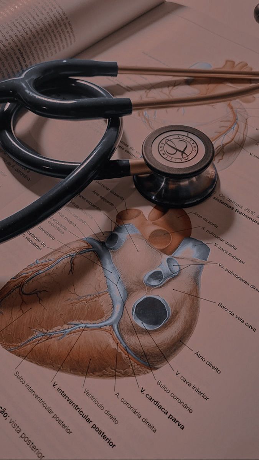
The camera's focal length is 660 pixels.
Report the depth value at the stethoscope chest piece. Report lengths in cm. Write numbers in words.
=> thirty-three centimetres
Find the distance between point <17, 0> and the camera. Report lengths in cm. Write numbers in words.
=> forty centimetres
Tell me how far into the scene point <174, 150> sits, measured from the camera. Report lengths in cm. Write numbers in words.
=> thirty-four centimetres
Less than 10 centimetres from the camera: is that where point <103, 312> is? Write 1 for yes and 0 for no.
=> 0
